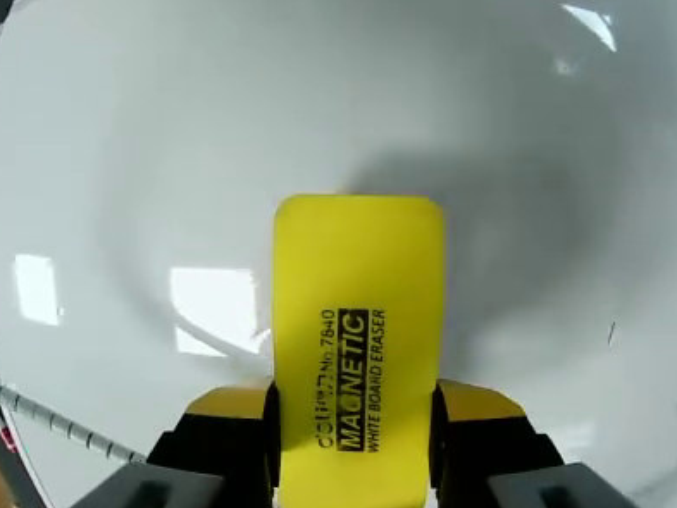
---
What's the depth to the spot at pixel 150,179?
160 mm
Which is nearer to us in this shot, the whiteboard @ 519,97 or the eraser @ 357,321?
the eraser
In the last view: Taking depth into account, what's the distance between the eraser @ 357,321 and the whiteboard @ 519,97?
126 mm
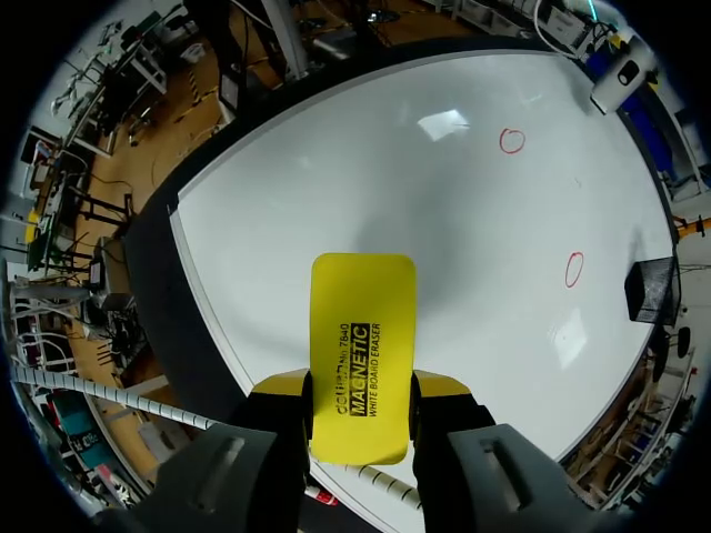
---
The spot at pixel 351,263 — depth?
95 mm
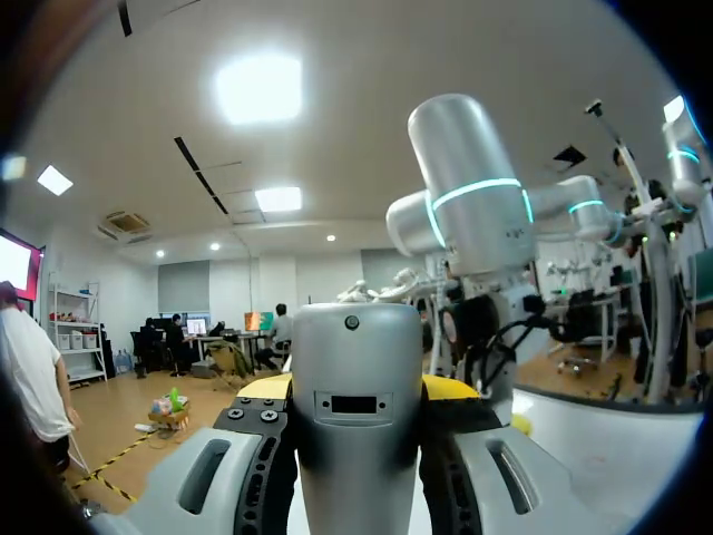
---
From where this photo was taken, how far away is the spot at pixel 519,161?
2264 mm
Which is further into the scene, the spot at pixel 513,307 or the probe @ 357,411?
the spot at pixel 513,307
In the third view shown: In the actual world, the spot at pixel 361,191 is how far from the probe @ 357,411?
3255 mm
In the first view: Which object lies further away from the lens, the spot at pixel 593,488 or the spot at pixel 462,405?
the spot at pixel 462,405
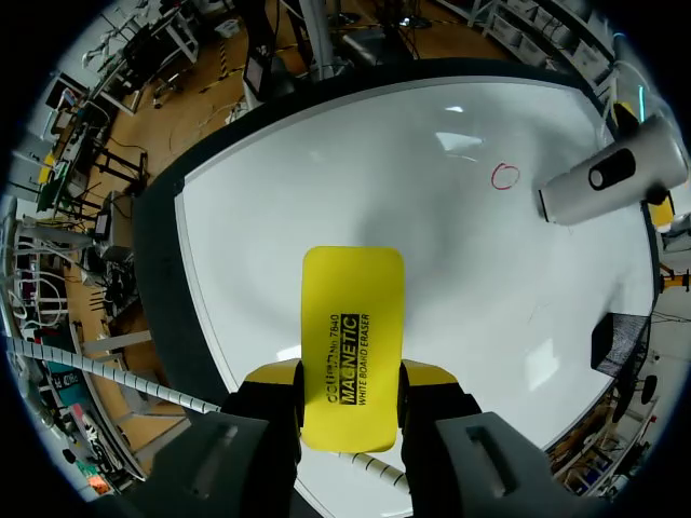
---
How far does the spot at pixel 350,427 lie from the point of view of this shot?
85 mm
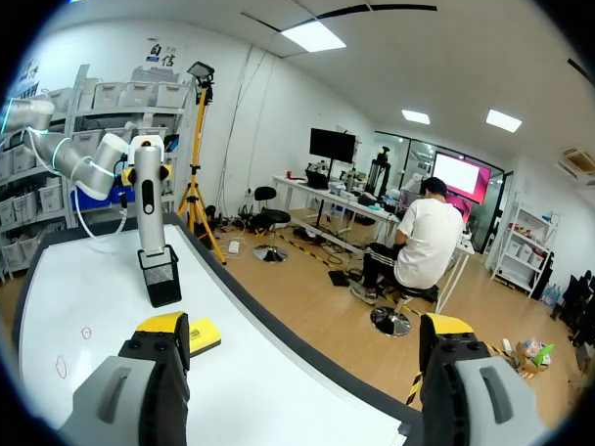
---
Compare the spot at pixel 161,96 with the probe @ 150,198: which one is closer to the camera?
the probe @ 150,198
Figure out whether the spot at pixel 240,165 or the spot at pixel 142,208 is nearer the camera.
the spot at pixel 142,208
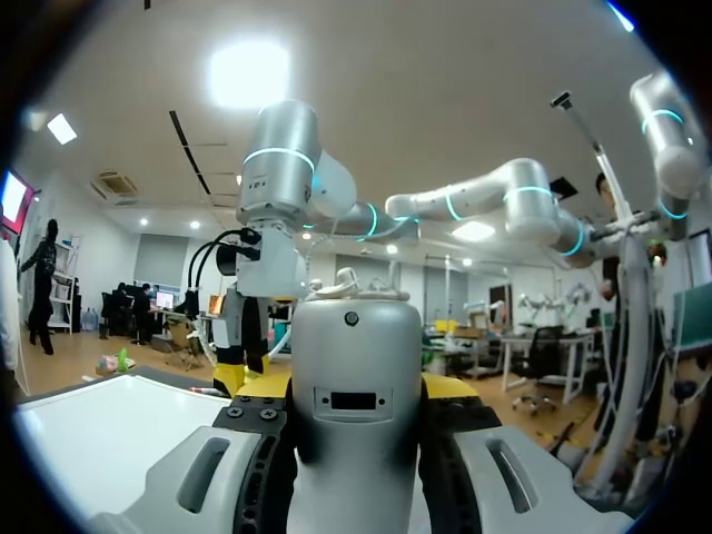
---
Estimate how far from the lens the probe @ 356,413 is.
69 mm
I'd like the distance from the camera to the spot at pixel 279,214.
249 mm
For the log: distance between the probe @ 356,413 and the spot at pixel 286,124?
323 mm
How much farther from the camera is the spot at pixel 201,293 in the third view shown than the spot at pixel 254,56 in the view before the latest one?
2107 mm
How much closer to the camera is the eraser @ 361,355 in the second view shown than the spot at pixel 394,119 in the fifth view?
4279 mm
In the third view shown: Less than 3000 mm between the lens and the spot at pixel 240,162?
yes
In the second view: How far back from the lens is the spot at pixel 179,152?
1093 mm
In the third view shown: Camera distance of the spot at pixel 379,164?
2516 mm
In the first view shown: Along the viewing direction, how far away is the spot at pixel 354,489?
89 mm
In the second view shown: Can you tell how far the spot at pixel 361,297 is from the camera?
93 mm
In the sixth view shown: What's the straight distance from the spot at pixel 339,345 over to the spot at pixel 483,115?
2266 mm
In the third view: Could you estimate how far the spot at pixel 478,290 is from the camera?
211 mm
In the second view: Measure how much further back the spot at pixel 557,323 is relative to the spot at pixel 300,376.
89 mm
